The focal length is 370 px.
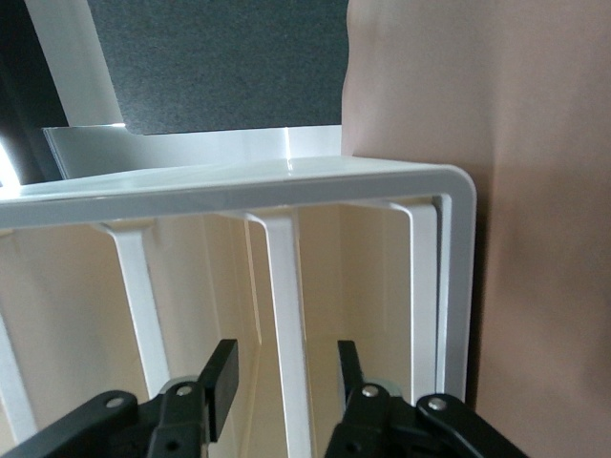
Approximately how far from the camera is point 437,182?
158 mm

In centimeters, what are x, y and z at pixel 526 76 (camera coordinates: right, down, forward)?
(7.8, -5.6, 13.1)

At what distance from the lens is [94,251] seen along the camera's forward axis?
0.232 metres

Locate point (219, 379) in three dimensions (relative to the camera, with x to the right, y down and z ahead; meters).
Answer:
(-0.032, 0.053, 0.134)

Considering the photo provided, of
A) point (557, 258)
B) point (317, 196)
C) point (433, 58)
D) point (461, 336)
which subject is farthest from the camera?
point (433, 58)

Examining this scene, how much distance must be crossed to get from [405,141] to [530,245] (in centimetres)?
15.6

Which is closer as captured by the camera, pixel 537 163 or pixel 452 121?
pixel 537 163

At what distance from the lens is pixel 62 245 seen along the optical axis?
203 mm

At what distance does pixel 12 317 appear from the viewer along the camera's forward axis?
169 millimetres

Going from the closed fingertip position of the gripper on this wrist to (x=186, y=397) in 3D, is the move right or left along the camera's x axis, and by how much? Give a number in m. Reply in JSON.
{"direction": "left", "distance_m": 0.027}

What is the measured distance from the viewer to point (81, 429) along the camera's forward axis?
3.84 inches

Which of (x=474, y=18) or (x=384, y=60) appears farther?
(x=384, y=60)

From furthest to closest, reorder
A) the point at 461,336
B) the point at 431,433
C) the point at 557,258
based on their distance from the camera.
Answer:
1. the point at 461,336
2. the point at 557,258
3. the point at 431,433

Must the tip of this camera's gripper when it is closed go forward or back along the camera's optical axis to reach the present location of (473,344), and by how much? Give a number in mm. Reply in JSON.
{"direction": "forward", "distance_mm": 19}

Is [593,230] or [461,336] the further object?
[461,336]

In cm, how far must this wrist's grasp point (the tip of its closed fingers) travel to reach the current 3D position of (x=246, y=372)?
30.4

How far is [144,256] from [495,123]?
0.161 meters

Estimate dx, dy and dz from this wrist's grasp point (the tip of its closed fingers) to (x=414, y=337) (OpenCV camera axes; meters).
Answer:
(0.063, -0.011, 0.017)

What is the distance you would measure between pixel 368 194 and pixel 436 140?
8.6 cm

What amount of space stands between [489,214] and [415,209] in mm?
32

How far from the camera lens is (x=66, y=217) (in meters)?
0.153

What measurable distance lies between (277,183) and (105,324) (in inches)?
6.87

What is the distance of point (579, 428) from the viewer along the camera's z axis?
0.380ft

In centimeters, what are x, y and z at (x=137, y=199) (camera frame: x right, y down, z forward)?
(-7.0, -1.4, 15.1)

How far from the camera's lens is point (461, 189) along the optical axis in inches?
6.29

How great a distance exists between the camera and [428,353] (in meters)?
0.182

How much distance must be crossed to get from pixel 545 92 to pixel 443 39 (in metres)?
0.095
